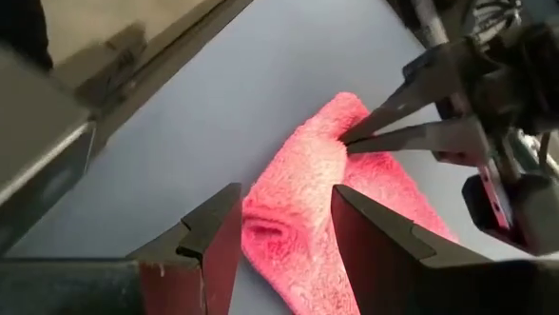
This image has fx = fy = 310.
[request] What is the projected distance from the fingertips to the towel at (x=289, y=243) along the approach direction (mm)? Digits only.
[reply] 30
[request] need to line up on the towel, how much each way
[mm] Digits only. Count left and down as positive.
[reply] (-6, 44)
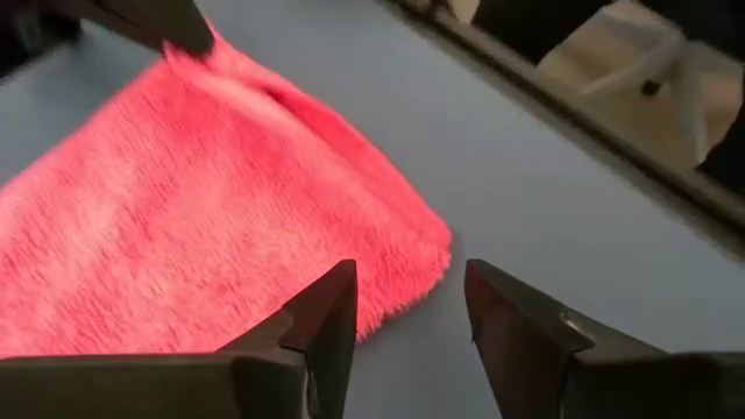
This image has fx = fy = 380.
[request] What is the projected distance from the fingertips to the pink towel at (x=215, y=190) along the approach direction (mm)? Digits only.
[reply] 64
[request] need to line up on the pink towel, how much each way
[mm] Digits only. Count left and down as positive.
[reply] (82, -8)
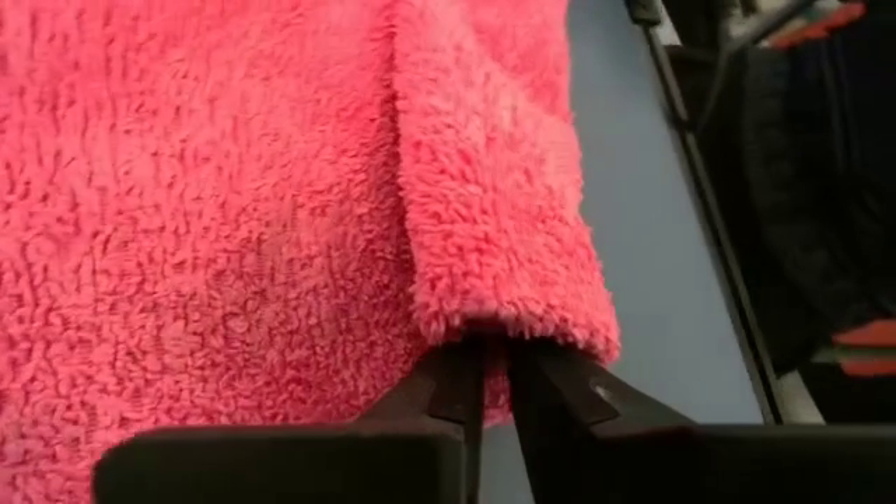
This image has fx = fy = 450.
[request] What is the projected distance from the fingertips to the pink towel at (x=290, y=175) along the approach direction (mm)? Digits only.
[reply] 11
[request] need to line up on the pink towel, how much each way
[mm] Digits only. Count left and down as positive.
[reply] (49, -37)
